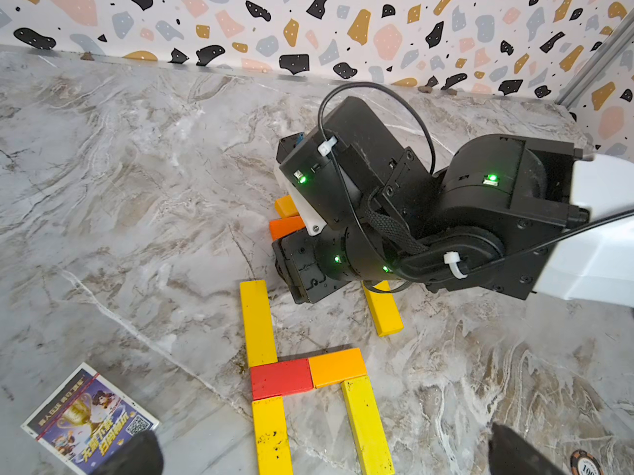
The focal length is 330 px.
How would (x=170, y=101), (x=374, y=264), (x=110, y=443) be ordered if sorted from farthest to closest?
(x=170, y=101), (x=110, y=443), (x=374, y=264)

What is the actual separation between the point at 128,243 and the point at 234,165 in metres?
0.166

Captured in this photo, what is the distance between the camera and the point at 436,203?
193 mm

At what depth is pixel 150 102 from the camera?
0.502 meters

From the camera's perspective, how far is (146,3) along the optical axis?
515mm

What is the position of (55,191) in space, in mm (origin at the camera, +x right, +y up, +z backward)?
(-306, 50, -400)

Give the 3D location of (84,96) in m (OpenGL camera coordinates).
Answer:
(-0.325, 0.183, -0.484)

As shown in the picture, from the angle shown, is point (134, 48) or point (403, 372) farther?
point (134, 48)

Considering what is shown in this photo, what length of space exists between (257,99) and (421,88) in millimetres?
342

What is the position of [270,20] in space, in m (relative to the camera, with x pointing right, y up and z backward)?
(-0.074, 0.327, -0.560)

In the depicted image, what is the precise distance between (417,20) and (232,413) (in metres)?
0.641

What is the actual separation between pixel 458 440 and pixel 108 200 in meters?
0.477

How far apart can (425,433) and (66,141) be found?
544 millimetres

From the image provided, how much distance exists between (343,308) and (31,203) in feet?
1.229

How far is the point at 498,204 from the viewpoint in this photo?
165 millimetres

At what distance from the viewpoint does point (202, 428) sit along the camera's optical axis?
305 millimetres

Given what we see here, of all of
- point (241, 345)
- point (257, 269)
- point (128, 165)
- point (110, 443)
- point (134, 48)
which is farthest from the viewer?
point (134, 48)

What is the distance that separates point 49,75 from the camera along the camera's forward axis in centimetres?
49.1

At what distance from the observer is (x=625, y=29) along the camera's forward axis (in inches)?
26.28

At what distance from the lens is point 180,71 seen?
21.67 inches

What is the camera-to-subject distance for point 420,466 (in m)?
0.324

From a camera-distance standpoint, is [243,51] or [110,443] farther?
[243,51]

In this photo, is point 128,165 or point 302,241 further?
point 128,165
